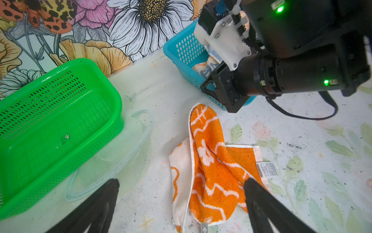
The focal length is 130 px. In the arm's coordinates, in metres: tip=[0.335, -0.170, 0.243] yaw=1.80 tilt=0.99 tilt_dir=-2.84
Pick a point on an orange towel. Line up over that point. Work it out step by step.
Orange towel: pixel (211, 171)
Spot straight below the gripper: (190, 190)
Gap right in the image ≈ 0.041 m
Gap up in the image ≈ 0.029 m
Image right, in the arm's axes = (cos(yaw), sin(yaw)) = (cos(1.80), sin(1.80)) = (-0.227, 0.974)
Image up, in the arm's axes = (-sin(yaw), cos(yaw)) = (-0.974, -0.227)
Move = gap right × image right + gap up × image up = 0.041 × (-0.227, 0.974) + 0.029 × (-0.974, -0.227) = (-0.038, 0.033) m
Goal = tip + move = (0.335, -0.170) + (-0.038, 0.033) = (0.297, -0.137) m
Distance to move = √((-0.038)² + 0.033²) = 0.050 m
Lined up before the move (within 0.02 m)? 0.050 ≥ 0.02, so no
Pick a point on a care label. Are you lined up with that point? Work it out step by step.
Care label: pixel (266, 169)
Spot straight below the gripper: (190, 190)
Gap right in the image ≈ 0.170 m
Gap up in the image ≈ 0.037 m
Image right, in the arm's axes = (cos(yaw), sin(yaw)) = (cos(1.80), sin(1.80)) = (-0.227, 0.974)
Image up, in the arm's axes = (-sin(yaw), cos(yaw)) = (-0.974, -0.227)
Move = gap right × image right + gap up × image up = 0.170 × (-0.227, 0.974) + 0.037 × (-0.974, -0.227) = (-0.075, 0.157) m
Goal = tip + move = (0.335, -0.170) + (-0.075, 0.157) = (0.260, -0.013) m
Distance to move = √((-0.075)² + 0.157²) = 0.174 m
Lined up (within 0.02 m)? 0.174 ≥ 0.02, so no
